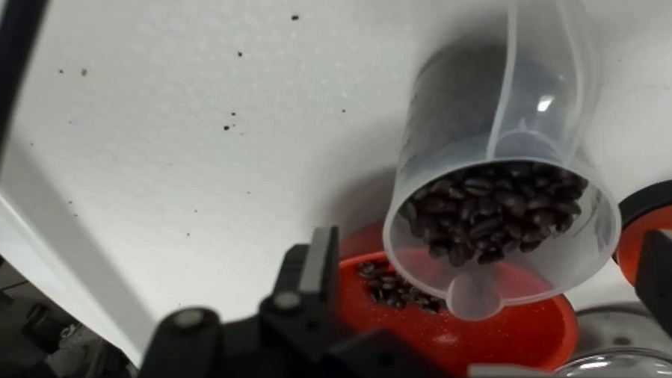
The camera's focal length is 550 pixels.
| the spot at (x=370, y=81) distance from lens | 26 centimeters |
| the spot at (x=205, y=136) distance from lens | 29 centimeters |
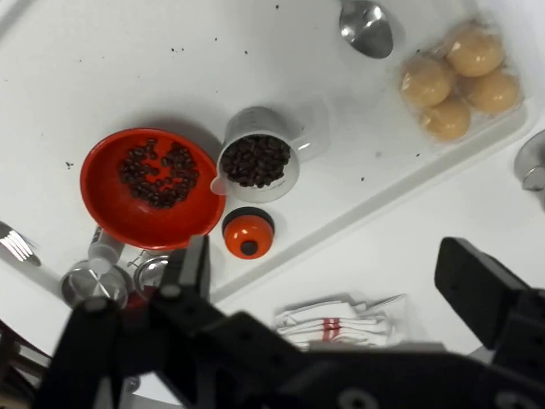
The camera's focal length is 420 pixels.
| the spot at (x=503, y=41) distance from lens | 46 centimeters |
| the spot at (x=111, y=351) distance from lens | 9 centimeters |
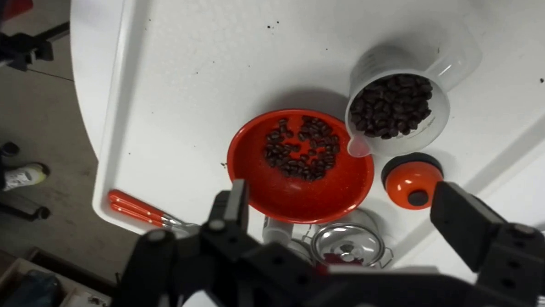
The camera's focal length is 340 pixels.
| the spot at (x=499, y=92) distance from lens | 34 centimeters |
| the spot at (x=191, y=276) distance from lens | 11 centimeters |
